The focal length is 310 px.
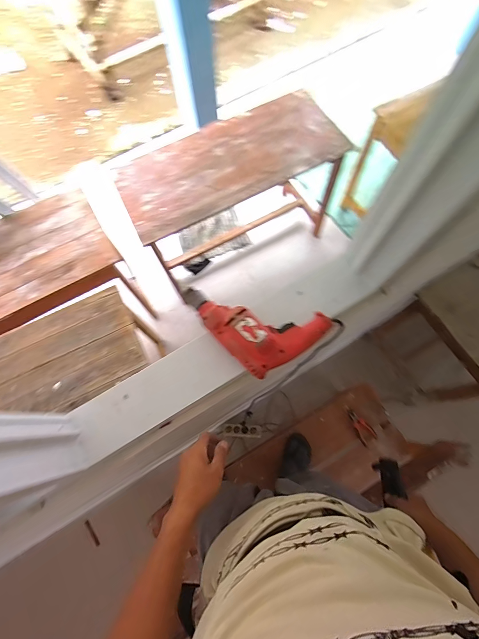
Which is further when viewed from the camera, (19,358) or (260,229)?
(260,229)

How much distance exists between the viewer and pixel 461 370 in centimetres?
134.3

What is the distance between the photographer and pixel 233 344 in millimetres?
519

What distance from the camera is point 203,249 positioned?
6.345ft

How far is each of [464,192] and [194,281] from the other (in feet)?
5.48

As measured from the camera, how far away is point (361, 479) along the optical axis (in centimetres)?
125.6

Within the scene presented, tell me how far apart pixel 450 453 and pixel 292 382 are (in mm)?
850

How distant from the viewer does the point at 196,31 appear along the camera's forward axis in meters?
1.27

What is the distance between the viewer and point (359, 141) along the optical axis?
6.496 ft

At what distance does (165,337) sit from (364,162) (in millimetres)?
1489

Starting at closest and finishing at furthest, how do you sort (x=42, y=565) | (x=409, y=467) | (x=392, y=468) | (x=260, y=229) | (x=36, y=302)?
(x=392, y=468) → (x=409, y=467) → (x=36, y=302) → (x=42, y=565) → (x=260, y=229)

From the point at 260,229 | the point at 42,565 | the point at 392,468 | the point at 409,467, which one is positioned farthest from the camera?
the point at 260,229

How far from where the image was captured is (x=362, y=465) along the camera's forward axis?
1.27 metres

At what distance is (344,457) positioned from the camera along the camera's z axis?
128.6cm

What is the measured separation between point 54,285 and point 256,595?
127.7 centimetres

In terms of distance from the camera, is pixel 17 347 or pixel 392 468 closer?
pixel 392 468

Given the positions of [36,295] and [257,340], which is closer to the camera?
[257,340]

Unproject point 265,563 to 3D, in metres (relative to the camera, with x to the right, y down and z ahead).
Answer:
(0.026, 0.247, 0.312)

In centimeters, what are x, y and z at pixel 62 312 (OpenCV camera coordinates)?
(-66.5, -2.6, 115.9)

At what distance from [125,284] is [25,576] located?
4.727ft

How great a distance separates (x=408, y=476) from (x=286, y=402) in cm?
76.9

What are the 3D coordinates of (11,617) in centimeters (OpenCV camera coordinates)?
(-103.8, 135.4, 140.2)

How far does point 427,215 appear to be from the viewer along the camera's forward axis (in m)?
0.43
